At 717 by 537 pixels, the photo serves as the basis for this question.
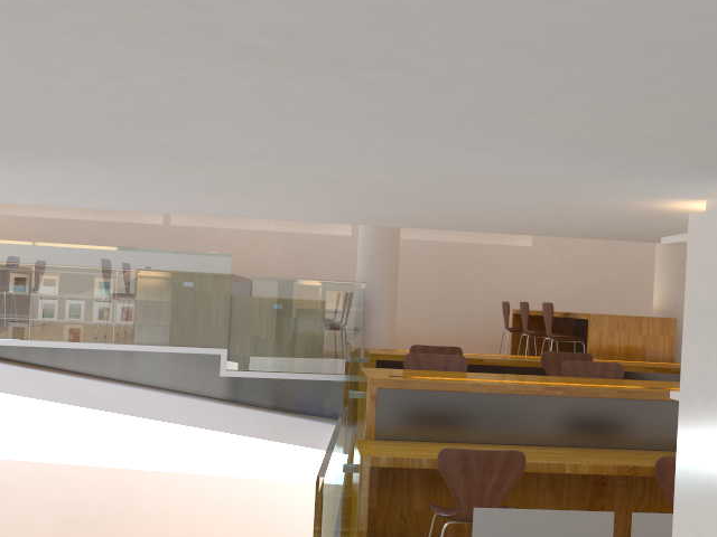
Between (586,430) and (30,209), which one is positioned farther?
(30,209)

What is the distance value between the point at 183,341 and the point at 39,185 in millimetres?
5608

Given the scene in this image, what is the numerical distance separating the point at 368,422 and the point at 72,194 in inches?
105

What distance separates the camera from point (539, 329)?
1144 centimetres

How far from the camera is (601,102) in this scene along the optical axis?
1119 mm

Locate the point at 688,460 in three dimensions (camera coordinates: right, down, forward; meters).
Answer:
(0.65, 0.38, 1.93)

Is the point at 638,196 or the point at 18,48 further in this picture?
the point at 638,196

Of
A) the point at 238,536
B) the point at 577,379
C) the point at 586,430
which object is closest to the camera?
the point at 586,430

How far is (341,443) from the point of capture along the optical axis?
4327 millimetres

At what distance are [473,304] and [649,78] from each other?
433 inches

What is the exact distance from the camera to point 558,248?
1200cm

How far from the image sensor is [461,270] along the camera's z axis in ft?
39.1

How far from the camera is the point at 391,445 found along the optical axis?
4.83 meters

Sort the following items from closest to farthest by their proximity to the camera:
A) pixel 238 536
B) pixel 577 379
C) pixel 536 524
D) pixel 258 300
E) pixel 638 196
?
1. pixel 638 196
2. pixel 536 524
3. pixel 577 379
4. pixel 258 300
5. pixel 238 536

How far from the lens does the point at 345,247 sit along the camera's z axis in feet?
38.9

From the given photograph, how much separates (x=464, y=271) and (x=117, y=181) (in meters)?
9.82

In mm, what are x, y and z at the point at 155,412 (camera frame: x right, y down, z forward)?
(-1603, 1140, 7915)

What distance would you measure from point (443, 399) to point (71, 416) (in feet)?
25.5

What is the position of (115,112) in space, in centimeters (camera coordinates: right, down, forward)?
(-33, -21, 138)

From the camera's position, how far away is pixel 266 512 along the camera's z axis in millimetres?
11724

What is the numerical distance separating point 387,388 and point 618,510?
4.46 ft

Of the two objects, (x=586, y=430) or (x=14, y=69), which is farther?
(x=586, y=430)

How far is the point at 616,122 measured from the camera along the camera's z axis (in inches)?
48.4
